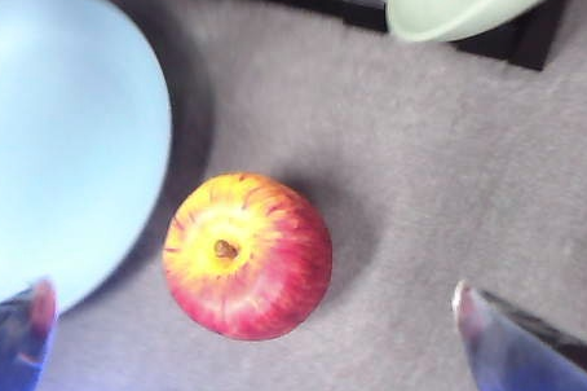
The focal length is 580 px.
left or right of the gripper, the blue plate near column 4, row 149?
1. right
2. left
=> 2
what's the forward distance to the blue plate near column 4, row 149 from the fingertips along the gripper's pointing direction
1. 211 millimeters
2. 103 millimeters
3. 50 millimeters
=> 1
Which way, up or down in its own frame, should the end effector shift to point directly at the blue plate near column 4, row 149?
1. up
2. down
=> 2
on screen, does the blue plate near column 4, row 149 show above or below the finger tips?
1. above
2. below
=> 1
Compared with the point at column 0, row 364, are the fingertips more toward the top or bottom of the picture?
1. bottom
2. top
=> 2
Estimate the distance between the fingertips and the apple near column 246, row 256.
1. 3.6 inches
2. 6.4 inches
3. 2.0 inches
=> 1
